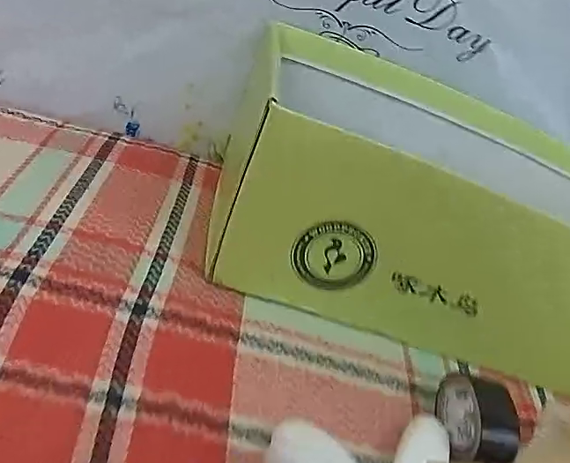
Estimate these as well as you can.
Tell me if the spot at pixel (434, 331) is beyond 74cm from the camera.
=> no
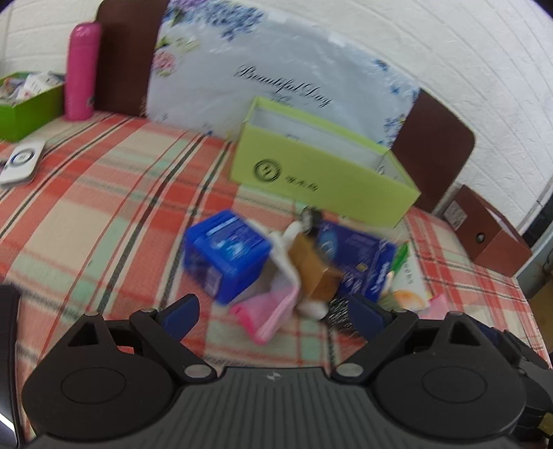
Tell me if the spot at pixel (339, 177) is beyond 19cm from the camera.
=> yes
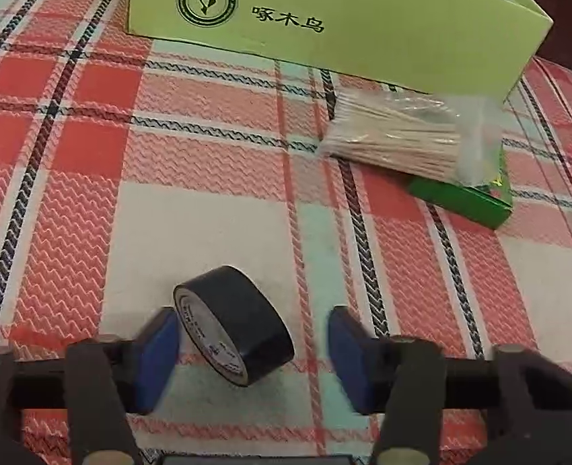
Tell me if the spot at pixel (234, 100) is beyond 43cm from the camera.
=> no
